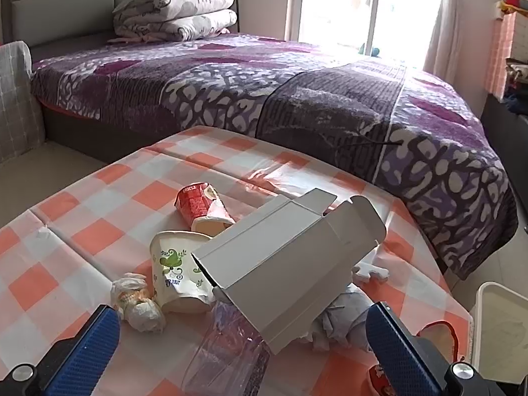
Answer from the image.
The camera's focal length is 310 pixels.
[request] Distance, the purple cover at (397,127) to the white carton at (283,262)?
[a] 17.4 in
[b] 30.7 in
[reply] a
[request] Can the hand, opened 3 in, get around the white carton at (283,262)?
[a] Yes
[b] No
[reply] b
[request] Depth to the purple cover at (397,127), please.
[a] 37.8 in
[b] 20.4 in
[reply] b
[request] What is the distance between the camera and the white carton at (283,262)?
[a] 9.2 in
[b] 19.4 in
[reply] a
